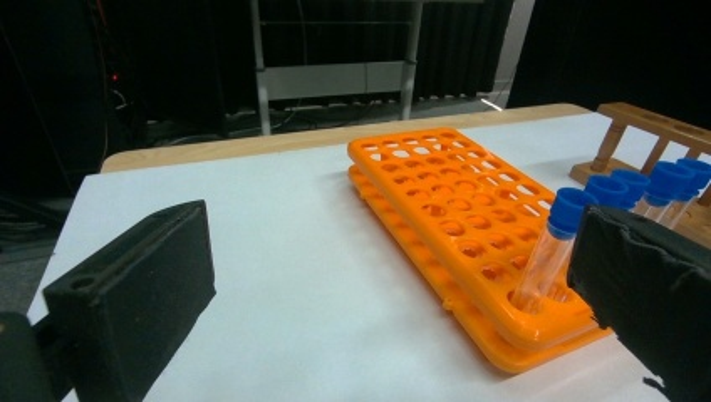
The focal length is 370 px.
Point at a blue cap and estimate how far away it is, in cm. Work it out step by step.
Pixel: (570, 201)
Edge pixels: (553, 233), (581, 191)
Size in pixels = sqrt((581 - 553)**2 + (233 - 191)**2) = 50 px
Physical size ~ 2.3 cm
Distance = focal length * physical size / size in pixels = 370 * 2.3 / 50 = 17.0 cm
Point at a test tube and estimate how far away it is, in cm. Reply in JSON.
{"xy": [549, 257], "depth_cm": 17.5}
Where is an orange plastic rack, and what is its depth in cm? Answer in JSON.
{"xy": [460, 206], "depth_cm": 28.0}
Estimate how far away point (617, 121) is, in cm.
36.4
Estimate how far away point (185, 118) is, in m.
1.751
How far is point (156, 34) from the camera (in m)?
1.574
